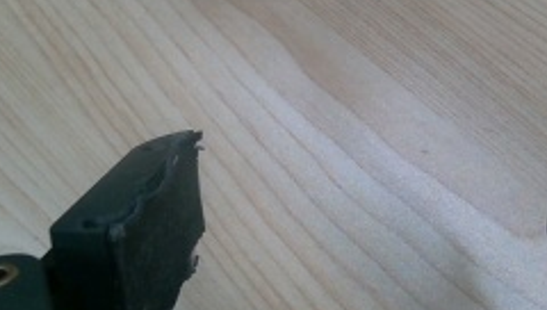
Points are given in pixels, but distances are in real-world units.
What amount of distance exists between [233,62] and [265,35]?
15mm

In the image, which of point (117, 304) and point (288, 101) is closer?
point (117, 304)

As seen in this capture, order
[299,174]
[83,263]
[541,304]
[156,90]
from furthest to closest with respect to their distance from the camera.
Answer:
[156,90] → [299,174] → [541,304] → [83,263]

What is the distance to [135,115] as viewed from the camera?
0.178 m

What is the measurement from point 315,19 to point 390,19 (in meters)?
0.027

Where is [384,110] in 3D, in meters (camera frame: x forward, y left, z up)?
(0.162, -0.037, 0.015)

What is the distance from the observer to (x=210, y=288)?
153 mm

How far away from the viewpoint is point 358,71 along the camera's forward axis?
169 millimetres

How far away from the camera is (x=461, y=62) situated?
16.3 cm

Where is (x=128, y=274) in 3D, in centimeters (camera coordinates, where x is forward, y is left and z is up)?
(7.0, 1.9, -1.6)

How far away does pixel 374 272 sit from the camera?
0.477 ft

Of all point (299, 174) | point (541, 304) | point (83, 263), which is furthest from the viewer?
point (299, 174)

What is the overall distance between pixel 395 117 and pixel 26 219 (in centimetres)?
12.5

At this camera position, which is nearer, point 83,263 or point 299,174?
point 83,263

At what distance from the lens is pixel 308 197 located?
0.157 metres

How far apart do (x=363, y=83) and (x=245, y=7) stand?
55 mm

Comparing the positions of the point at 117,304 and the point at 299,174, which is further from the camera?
the point at 299,174

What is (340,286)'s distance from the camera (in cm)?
14.6

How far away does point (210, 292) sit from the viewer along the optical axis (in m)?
0.152

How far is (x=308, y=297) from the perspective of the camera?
0.480 feet

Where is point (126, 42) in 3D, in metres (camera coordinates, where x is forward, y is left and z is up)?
(0.190, 0.054, 0.042)

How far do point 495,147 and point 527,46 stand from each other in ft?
0.131
